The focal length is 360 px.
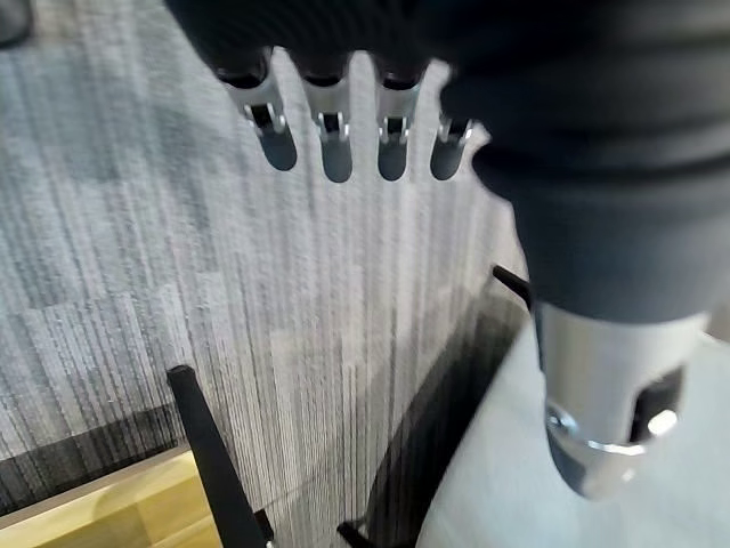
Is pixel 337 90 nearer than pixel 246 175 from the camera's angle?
Yes

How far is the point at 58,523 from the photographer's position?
0.292m

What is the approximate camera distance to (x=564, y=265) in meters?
0.065

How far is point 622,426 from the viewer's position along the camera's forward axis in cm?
8.1

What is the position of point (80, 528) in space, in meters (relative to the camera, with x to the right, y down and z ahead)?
(-0.249, 0.201, 0.303)

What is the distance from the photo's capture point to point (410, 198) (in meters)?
0.601

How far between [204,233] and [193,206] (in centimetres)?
3.2

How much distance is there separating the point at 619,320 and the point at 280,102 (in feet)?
0.399

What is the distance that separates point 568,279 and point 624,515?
1.805 feet

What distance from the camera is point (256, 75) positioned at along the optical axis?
0.097 meters

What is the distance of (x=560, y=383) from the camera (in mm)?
83

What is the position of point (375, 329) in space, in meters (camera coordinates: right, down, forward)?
(0.007, 0.064, 0.636)

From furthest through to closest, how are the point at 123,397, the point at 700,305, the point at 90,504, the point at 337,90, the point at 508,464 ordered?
the point at 508,464, the point at 123,397, the point at 90,504, the point at 337,90, the point at 700,305

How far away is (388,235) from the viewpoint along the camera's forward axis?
0.595 meters

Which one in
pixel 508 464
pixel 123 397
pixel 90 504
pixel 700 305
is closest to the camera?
pixel 700 305

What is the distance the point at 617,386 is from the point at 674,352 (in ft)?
0.040

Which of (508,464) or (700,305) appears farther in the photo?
(508,464)

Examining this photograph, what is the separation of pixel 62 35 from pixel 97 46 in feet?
0.083

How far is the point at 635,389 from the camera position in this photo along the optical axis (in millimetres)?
74

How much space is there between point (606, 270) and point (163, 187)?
0.420 m

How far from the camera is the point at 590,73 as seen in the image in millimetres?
47

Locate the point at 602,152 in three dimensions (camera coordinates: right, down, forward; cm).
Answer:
(3.3, -2.0, 5.2)

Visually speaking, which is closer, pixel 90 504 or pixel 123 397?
pixel 90 504
